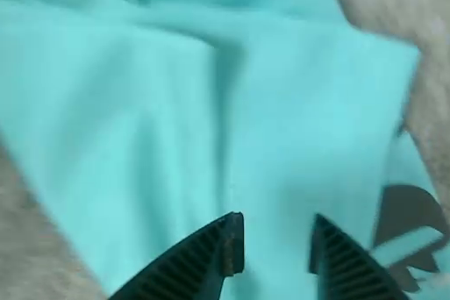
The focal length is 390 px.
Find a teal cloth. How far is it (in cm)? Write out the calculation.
Position in the image: (172, 90)
Edges: (14, 160), (420, 160)
Size in pixels = 420 - 14 = 406 px
Real size: about 15.5 cm
Depth = focal length * real size / size in pixels = 390 * 15.5 / 406 = 14.9 cm
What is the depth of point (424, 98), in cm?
14.9
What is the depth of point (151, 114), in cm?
14.5
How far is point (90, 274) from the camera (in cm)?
16.5
